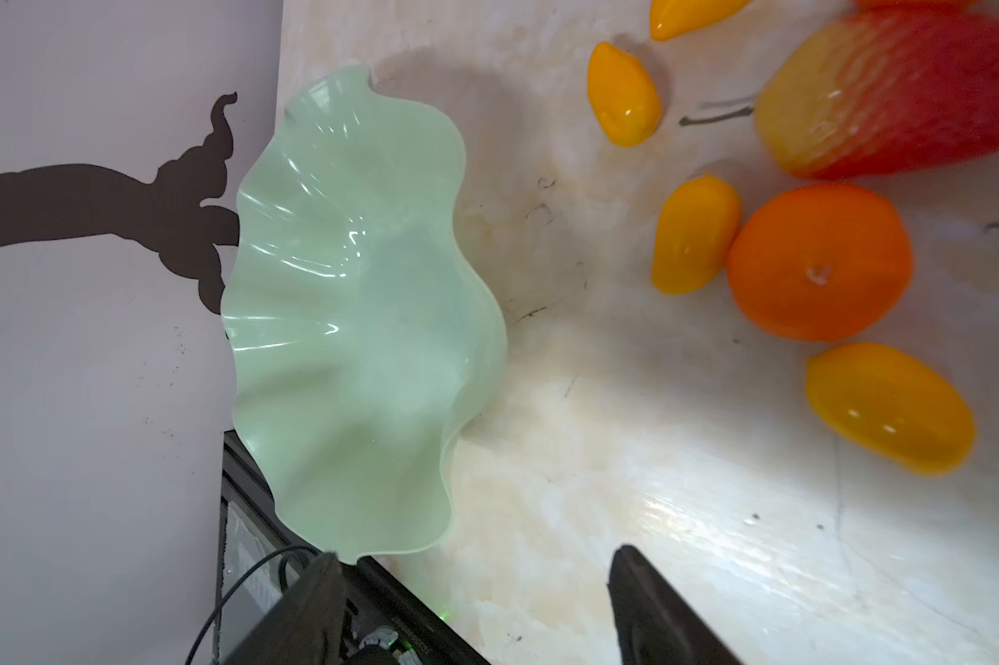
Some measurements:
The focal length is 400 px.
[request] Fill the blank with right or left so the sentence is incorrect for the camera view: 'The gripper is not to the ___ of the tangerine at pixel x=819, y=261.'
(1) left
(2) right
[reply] 1
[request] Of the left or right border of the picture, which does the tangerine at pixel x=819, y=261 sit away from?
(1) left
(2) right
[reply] 1
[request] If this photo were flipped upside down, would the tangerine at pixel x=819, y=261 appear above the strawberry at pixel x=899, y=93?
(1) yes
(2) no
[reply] 1
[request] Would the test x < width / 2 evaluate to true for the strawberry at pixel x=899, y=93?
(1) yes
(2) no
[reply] 2
